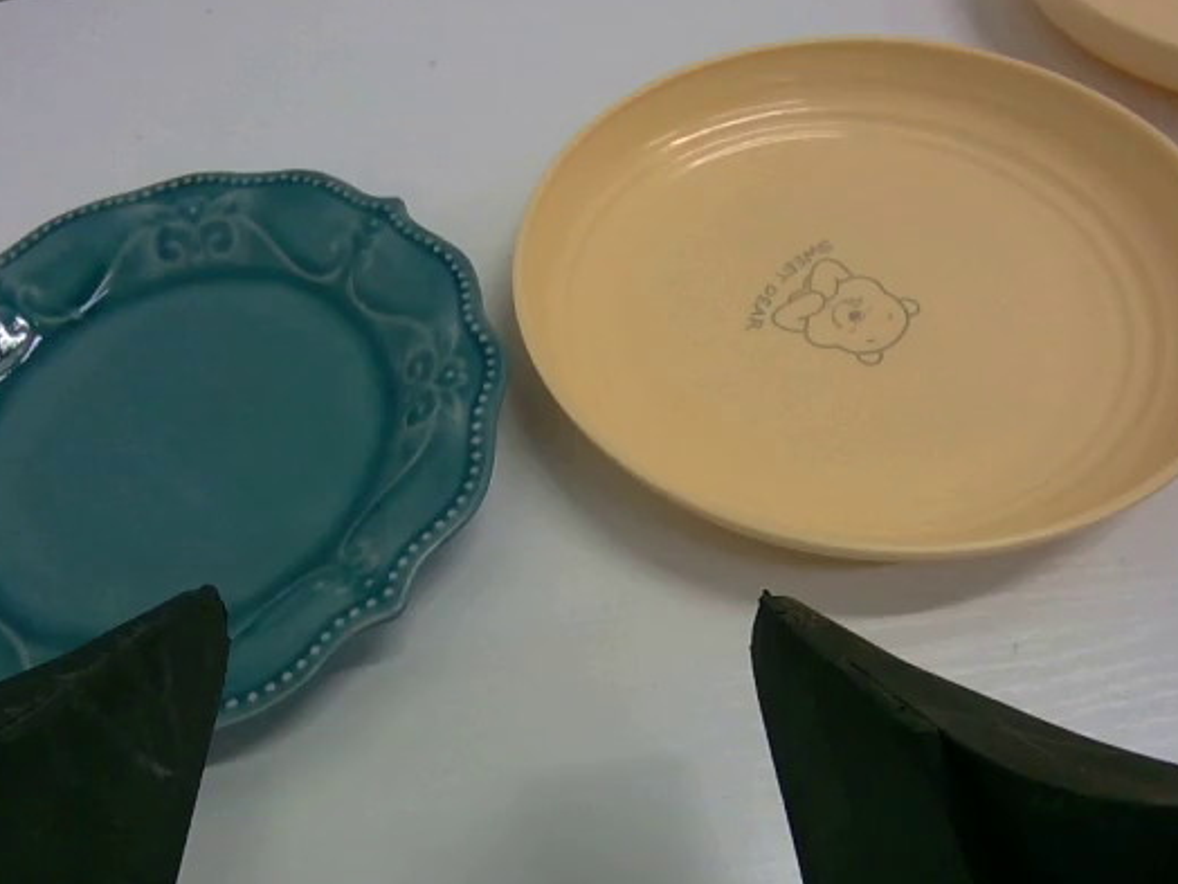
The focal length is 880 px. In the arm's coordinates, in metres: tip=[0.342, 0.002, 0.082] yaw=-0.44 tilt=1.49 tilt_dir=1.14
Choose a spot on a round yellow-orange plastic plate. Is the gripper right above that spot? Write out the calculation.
Round yellow-orange plastic plate: pixel (880, 298)
Spot straight below the gripper: (541, 763)
Gap right in the picture ≈ 0.106 m
Gap up in the picture ≈ 0.133 m
Picture right, in the arm's axes = (cos(yaw), sin(yaw)) = (cos(-0.44), sin(-0.44)) = (0.905, -0.426)
Picture up, in the arm's axes = (-sin(yaw), cos(yaw)) = (0.426, 0.905)
Move = gap right * picture right + gap up * picture up = 0.106 * (0.905, -0.426) + 0.133 * (0.426, 0.905) = (0.153, 0.075) m
Target = tip + move = (0.342, 0.002) + (0.153, 0.075) = (0.495, 0.077) m
Length of the move = sqrt(0.153^2 + 0.075^2) = 0.170 m
Lined up (within 0.02 m)? 0.170 >= 0.02, so no
